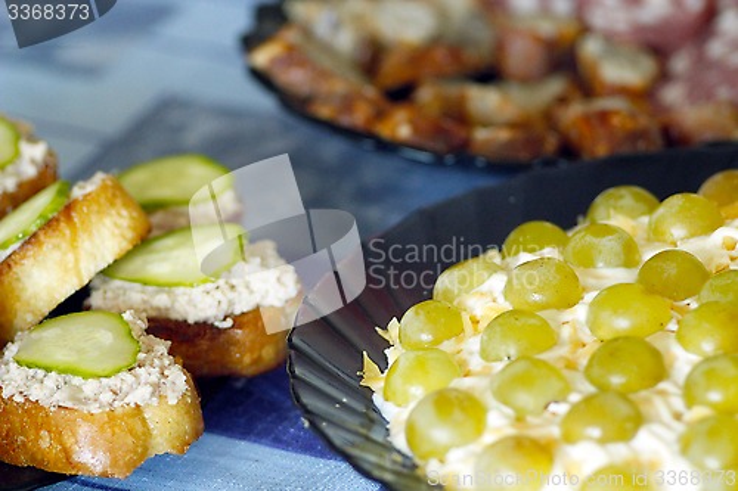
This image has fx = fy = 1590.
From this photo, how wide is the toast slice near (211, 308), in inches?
2.3
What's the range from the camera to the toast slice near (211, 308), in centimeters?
44.9
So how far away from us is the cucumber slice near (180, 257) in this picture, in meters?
0.458
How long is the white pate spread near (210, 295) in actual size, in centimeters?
6.0
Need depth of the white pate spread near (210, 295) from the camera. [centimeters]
44.9
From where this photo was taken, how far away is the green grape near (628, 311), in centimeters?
39.7
